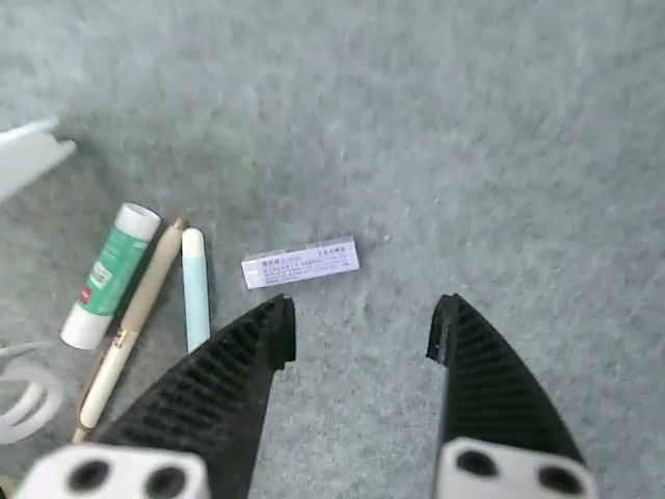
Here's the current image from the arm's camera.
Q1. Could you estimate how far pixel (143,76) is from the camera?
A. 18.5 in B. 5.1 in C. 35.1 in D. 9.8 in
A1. D

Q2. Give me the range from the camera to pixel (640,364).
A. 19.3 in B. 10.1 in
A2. B

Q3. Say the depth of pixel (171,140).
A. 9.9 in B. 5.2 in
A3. A

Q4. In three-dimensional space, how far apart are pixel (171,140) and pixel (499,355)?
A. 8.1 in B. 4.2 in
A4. A

